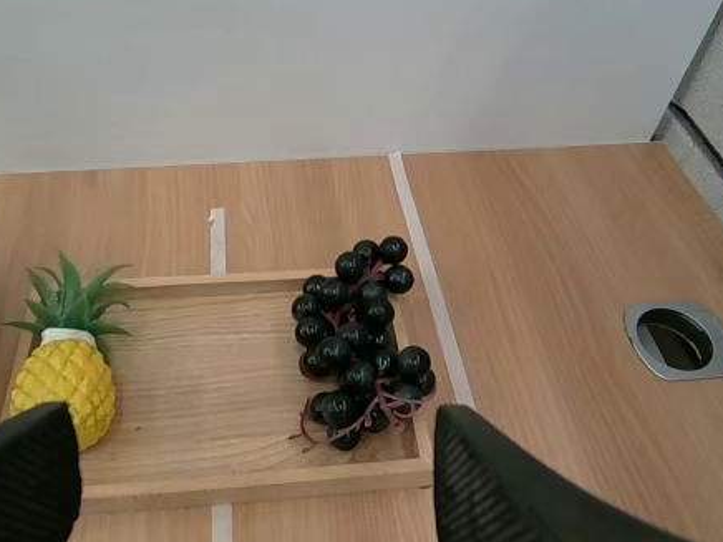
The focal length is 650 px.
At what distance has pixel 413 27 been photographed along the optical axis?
50.6cm

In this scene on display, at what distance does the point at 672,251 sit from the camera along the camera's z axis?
548 millimetres

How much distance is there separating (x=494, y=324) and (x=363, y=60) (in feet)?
0.771

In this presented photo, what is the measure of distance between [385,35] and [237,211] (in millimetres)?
187

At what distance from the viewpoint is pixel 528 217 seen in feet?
1.843

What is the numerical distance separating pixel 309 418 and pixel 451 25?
32.2cm

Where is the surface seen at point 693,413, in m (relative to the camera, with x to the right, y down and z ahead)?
(0.226, 0.097, 0.452)

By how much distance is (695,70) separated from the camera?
0.586m

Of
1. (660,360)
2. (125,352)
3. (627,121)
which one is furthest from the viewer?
(627,121)

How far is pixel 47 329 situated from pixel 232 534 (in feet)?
0.556

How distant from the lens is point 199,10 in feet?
1.526

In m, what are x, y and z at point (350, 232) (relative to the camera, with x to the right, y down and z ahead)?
(-0.009, -0.032, 0.535)

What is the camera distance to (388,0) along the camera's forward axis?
1.592 ft

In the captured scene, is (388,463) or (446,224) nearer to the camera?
(388,463)

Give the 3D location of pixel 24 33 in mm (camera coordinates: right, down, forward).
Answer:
(-248, -175, 455)

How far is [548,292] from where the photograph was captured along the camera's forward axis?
51.0cm

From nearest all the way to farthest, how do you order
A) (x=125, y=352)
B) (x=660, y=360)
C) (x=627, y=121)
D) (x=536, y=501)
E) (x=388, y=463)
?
(x=536, y=501)
(x=388, y=463)
(x=125, y=352)
(x=660, y=360)
(x=627, y=121)

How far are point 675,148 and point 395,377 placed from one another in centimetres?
39.9

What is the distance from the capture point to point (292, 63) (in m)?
0.513

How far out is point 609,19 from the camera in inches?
20.82

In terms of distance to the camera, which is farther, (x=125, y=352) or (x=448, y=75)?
(x=448, y=75)

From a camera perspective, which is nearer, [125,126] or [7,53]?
[7,53]

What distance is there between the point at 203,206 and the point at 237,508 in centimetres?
25.9
